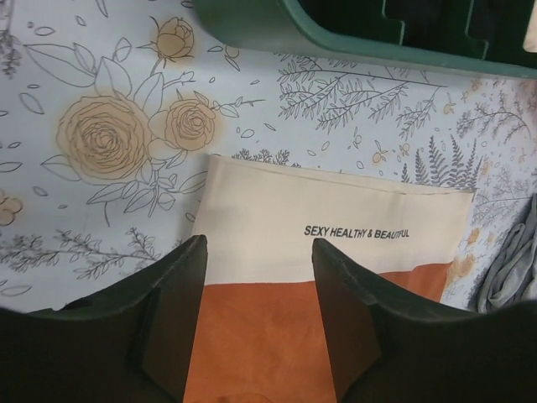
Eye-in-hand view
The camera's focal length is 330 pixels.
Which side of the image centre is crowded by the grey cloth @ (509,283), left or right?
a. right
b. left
a. right
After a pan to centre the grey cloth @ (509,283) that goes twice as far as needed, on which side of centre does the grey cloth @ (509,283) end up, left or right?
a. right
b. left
b. left
